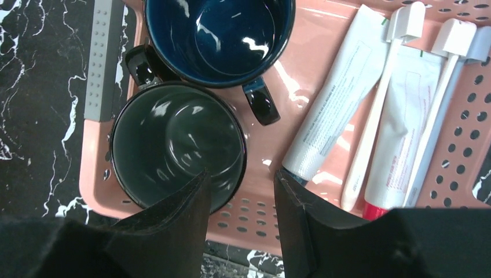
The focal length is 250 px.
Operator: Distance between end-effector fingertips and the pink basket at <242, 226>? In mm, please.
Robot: It measures 64 mm.
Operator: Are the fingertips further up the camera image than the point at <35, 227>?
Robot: Yes.
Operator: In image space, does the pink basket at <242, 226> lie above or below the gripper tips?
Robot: In the image, the pink basket at <242, 226> is below the gripper tips.
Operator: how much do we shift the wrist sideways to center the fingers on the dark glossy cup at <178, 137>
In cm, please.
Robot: About 4.4 cm to the left.
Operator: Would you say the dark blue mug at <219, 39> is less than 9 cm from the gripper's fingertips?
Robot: no
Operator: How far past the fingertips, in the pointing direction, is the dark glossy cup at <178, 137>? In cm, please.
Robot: Estimated 4.6 cm.
